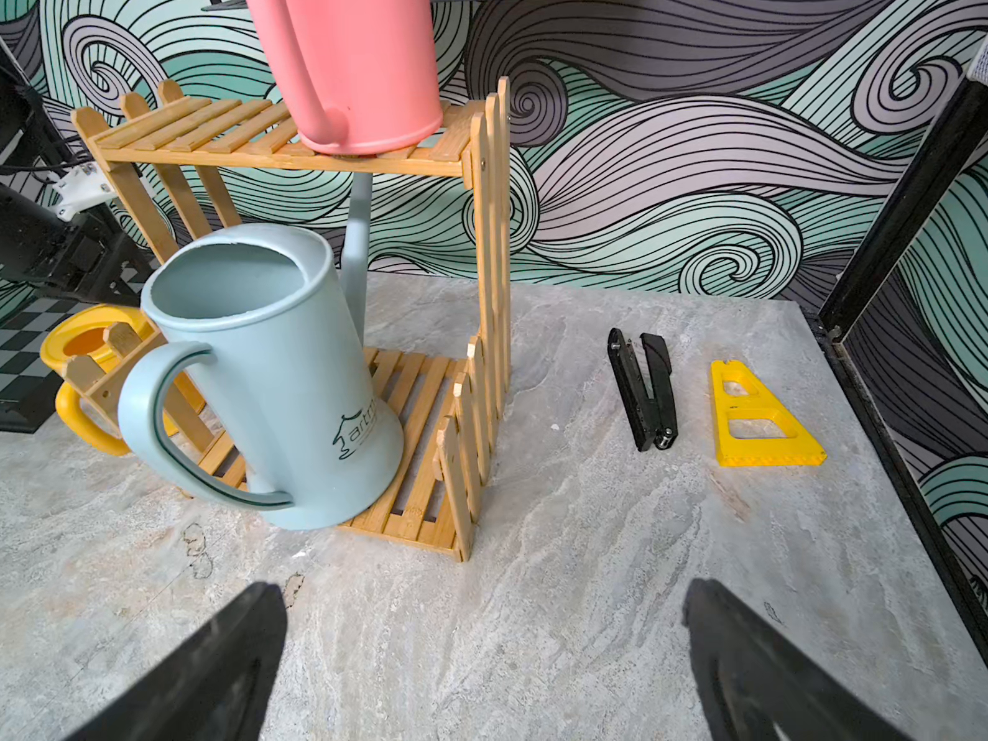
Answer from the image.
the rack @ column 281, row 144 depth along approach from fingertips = 25.2 cm
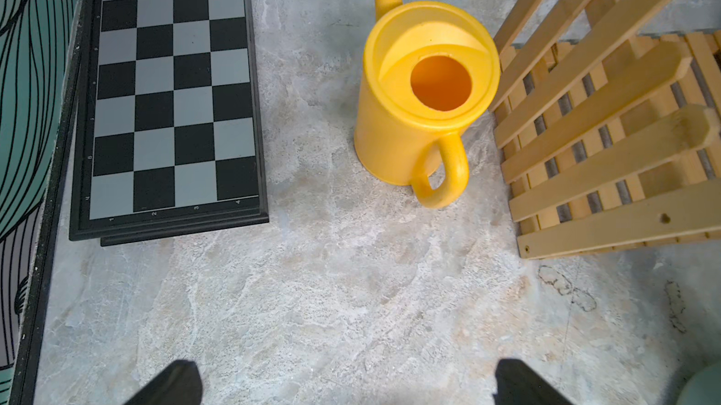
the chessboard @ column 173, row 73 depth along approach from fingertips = 25.3 cm
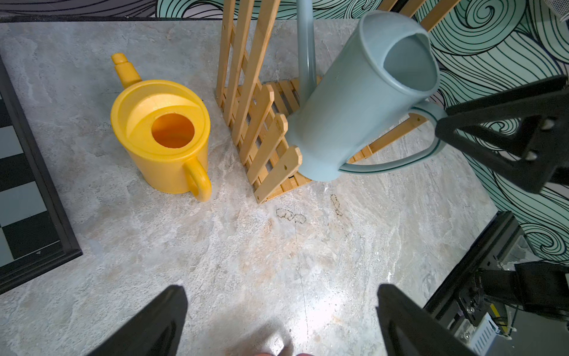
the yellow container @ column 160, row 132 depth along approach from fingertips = 16.2 cm
